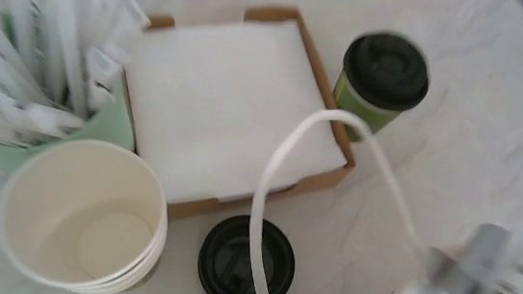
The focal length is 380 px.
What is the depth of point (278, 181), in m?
0.38
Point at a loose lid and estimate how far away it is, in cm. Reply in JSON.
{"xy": [245, 263], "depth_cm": 36.3}
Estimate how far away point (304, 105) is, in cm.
41.3
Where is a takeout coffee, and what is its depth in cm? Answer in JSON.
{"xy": [386, 76], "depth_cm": 35.0}
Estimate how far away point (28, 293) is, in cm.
33.0
